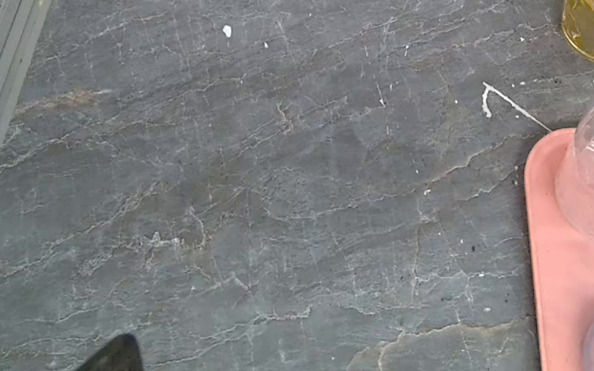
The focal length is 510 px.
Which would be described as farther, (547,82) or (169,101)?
(169,101)

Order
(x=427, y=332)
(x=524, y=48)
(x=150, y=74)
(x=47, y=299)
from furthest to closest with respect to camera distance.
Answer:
(x=150, y=74) > (x=47, y=299) > (x=524, y=48) > (x=427, y=332)

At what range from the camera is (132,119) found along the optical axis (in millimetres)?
391

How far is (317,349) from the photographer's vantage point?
1.070 feet

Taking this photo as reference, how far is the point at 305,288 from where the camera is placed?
336 millimetres

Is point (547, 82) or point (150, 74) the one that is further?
point (150, 74)

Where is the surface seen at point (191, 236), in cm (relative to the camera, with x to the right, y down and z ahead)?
(-6.5, 2.7, 36.0)

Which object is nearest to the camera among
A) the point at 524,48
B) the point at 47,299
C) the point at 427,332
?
the point at 427,332

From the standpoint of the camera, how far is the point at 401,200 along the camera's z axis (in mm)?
335

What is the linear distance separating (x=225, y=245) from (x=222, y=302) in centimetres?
3.2

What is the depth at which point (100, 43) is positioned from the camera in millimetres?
414

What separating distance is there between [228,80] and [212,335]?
0.527 ft

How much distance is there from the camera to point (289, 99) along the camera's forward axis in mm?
370

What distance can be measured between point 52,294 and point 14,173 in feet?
0.29

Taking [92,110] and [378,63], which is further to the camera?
[92,110]

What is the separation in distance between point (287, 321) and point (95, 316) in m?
0.12

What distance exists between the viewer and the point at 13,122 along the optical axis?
0.41m

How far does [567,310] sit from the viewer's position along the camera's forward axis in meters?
0.30

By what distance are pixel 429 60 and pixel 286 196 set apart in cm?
13.7

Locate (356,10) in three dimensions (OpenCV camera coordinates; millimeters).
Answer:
(46, -128, 377)

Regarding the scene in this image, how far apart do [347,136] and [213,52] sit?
12.3cm

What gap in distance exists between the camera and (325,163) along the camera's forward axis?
353 mm

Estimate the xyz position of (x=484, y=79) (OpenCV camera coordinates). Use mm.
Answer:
(136, -71, 342)
